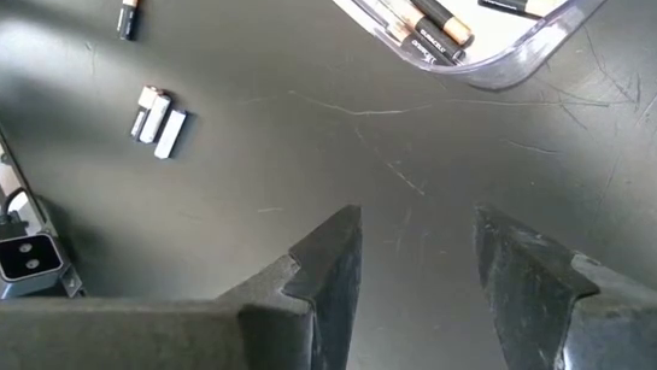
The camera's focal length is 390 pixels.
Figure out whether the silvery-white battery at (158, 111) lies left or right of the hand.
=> left
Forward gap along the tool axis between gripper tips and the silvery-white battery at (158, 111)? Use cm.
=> 21.6 centimetres
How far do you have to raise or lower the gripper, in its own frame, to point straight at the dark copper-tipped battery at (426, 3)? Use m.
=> 0.059 metres up
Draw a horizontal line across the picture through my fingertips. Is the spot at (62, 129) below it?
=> no
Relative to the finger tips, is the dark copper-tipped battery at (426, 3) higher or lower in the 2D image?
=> higher
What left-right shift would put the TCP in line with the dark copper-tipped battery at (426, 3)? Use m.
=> 0.019 metres to the right
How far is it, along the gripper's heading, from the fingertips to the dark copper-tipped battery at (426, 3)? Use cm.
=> 15.1 centimetres
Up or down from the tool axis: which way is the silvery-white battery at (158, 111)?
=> down
